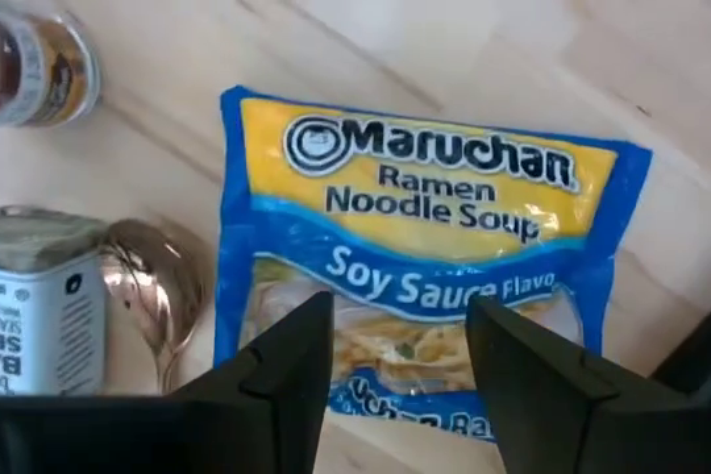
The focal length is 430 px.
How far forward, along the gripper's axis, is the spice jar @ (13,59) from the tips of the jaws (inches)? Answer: 1.6in from the fingertips.
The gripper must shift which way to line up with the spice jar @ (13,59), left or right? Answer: Should be left.
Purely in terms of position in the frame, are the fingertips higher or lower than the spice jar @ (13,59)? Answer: The fingertips are lower in the frame.
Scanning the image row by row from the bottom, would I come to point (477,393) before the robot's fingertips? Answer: Yes.
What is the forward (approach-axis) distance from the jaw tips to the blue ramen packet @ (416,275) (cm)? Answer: 2.4cm.
